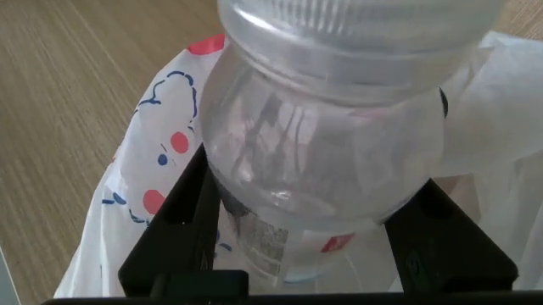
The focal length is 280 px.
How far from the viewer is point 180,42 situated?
0.24 meters

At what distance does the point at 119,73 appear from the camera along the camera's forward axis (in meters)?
0.22

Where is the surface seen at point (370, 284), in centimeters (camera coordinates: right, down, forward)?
(6.9, 9.2, 18.7)

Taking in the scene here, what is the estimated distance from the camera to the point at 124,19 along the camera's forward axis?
253mm

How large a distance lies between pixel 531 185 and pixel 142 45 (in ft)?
1.08

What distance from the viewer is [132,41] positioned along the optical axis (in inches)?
9.37

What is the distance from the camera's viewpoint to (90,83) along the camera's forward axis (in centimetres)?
20.7

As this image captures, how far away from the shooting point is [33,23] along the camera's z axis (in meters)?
0.23

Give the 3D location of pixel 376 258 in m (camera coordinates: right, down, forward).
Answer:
(0.075, 0.077, 0.193)

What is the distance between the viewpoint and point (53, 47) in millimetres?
223

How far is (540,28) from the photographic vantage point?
0.716 feet

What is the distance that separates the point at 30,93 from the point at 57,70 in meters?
0.03

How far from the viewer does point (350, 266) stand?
7.51 inches

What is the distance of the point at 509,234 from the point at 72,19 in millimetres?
384

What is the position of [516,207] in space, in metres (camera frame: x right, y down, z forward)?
(0.176, 0.041, 0.195)
